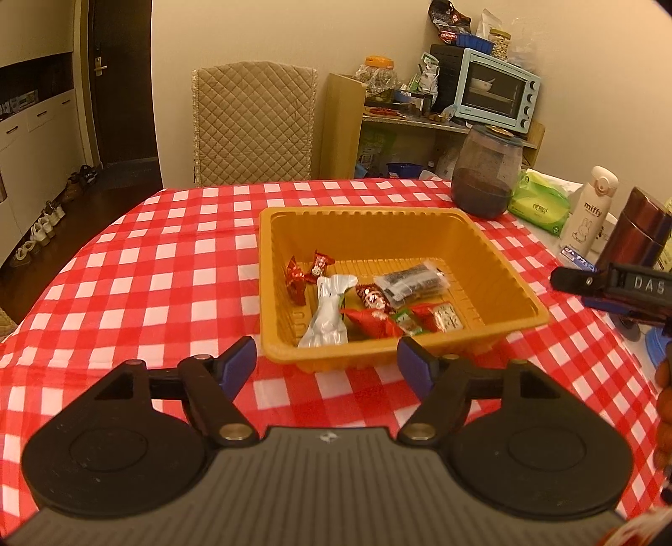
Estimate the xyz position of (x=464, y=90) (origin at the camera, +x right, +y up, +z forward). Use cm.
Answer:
(51.8, 66.2, 97.6)

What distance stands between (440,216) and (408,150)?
1134mm

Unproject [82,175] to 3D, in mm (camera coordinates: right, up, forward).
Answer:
(-2103, 768, 1999)

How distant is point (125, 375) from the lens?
0.260 feet

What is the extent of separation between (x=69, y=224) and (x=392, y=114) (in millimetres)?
2190

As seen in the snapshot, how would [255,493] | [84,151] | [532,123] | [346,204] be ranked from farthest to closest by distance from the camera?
[84,151] > [532,123] > [346,204] > [255,493]

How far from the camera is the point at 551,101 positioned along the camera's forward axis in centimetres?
95.8

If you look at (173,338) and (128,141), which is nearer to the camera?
(173,338)

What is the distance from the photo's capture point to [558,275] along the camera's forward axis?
184 millimetres

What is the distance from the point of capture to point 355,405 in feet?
0.798

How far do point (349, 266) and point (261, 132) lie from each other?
809mm

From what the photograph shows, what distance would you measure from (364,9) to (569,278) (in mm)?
1316

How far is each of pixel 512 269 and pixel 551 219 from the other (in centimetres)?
35.5

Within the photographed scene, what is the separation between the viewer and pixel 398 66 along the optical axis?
1.138 m

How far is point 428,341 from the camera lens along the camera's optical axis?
0.221 m

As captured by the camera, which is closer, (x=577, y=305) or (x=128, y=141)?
(x=577, y=305)

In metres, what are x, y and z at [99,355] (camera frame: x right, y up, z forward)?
(-0.224, -0.088, 0.239)

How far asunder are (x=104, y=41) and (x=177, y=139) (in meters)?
2.049

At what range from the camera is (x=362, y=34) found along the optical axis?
1.028m

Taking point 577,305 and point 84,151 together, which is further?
point 84,151

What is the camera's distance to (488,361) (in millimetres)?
286

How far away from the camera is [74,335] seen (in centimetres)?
24.9

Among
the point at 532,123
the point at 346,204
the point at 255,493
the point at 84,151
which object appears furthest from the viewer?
the point at 84,151
